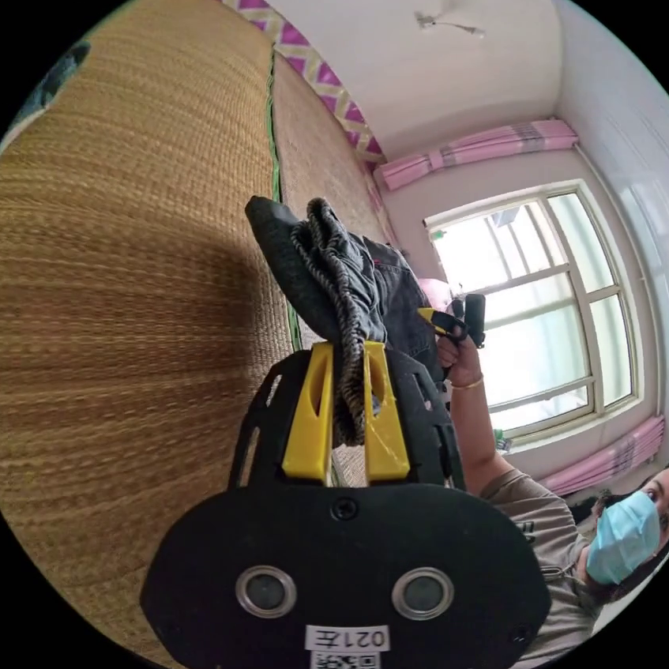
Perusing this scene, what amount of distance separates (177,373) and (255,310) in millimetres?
125

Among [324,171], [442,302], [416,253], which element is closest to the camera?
[324,171]

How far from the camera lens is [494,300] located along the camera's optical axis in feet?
5.67

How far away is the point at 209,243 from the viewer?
0.720 feet

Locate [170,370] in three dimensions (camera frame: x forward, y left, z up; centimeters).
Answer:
(16.0, 14.1, -3.0)

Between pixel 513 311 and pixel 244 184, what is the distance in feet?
7.38

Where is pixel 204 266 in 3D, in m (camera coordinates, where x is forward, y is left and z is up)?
(0.211, 0.140, 0.072)

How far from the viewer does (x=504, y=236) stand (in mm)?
1650

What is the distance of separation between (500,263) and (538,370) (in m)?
1.09

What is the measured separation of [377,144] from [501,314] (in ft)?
6.77

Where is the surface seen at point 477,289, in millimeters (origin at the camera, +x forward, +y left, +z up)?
(1804, -1340, 432)

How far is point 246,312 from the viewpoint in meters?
0.25

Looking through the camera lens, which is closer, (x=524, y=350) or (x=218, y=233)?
(x=218, y=233)

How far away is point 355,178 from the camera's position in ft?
3.77

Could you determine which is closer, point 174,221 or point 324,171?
point 174,221

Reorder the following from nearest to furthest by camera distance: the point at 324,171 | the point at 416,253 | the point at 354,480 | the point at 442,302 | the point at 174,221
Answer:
the point at 174,221 < the point at 354,480 < the point at 324,171 < the point at 442,302 < the point at 416,253

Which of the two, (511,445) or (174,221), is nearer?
(174,221)

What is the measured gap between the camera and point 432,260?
1860 mm

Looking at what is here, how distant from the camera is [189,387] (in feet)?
0.56

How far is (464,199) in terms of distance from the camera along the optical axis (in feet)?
5.43

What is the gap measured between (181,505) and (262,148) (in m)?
0.56

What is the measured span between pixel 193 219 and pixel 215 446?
0.24 m

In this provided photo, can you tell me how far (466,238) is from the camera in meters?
1.82
